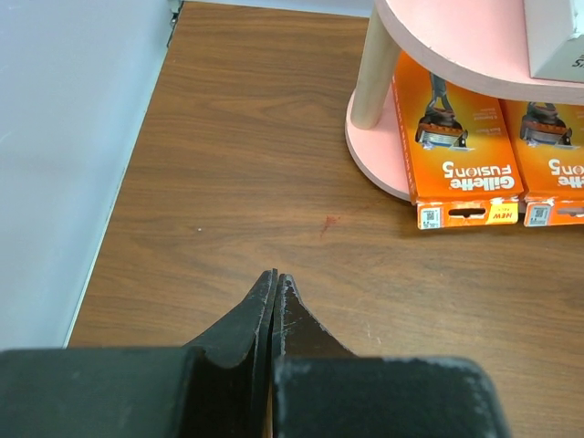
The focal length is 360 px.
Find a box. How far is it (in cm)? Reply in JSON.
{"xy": [461, 166], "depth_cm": 33.5}
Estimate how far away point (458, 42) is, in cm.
20.5
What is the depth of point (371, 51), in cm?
28.2
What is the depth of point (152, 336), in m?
0.342
